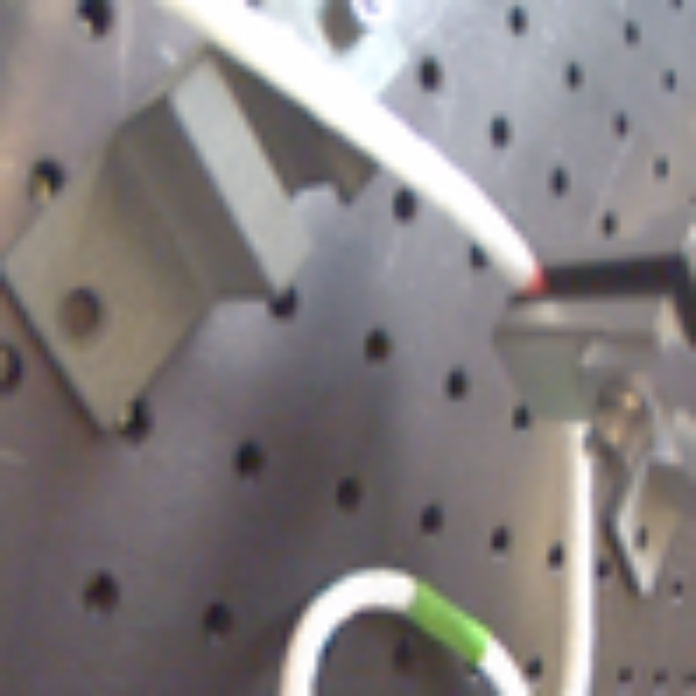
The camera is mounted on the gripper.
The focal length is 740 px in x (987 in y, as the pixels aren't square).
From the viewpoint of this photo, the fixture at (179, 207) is 12 cm away.
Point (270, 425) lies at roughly 15 cm from the camera.
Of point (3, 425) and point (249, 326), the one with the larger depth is point (249, 326).
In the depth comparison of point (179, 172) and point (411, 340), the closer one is point (179, 172).
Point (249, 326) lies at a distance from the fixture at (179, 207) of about 3 cm.
